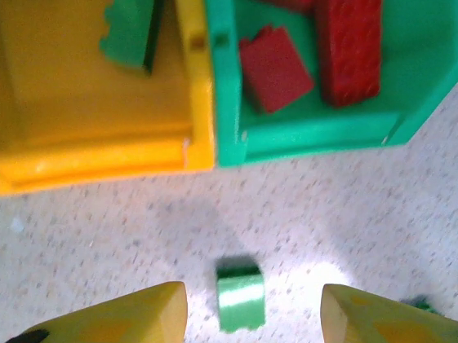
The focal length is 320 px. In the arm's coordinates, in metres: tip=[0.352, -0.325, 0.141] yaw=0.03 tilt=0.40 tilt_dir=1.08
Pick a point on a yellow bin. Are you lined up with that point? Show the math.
Yellow bin: at (94, 164)
Where the gripper would land: (215, 210)
Error right in the image ≈ -0.065 m
Error up in the image ≈ 0.035 m
Image right, in the arm's axes = (cos(yaw), sin(yaw)) = (cos(0.03), sin(0.03)) = (1.000, 0.030)
Image up, in the arm's axes = (-sin(yaw), cos(yaw)) = (-0.030, 1.000)
Move = error right * image right + error up * image up = -0.065 * (1.000, 0.030) + 0.035 * (-0.030, 1.000) = (-0.066, 0.033) m
Target = tip + move = (0.352, -0.325) + (-0.066, 0.033) = (0.286, -0.292) m
Length of the move = sqrt((-0.066)^2 + 0.033^2) = 0.074 m
Lined up (within 0.02 m)? 0.074 >= 0.02, so no
